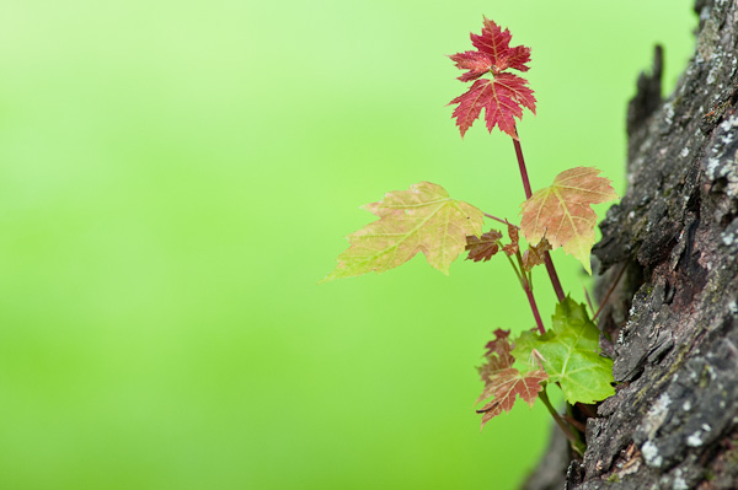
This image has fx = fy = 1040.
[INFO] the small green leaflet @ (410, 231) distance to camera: 30.6 centimeters
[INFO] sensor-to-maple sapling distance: 30.6 centimeters
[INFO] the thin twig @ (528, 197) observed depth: 31.6 centimeters
